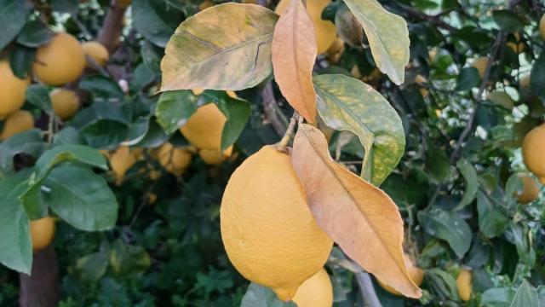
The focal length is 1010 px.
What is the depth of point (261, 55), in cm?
60.0
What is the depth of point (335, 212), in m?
0.549
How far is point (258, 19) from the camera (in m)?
0.611
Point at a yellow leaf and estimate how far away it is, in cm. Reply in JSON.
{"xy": [352, 212], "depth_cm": 54.5}
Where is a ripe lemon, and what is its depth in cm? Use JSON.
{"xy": [271, 224], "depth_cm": 60.8}
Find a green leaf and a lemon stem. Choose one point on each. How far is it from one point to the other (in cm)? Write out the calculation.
Green leaf: at (363, 121), depth ≈ 59.4 cm
Lemon stem: at (288, 132), depth ≈ 62.9 cm
Gap across the image ≈ 4.4 cm
Depth gap = 62.9 - 59.4 = 3.5 cm
Distance = sqrt(gap across the image^2 + depth gap^2) = sqrt(4.4^2 + 3.5^2) = 5.6 cm
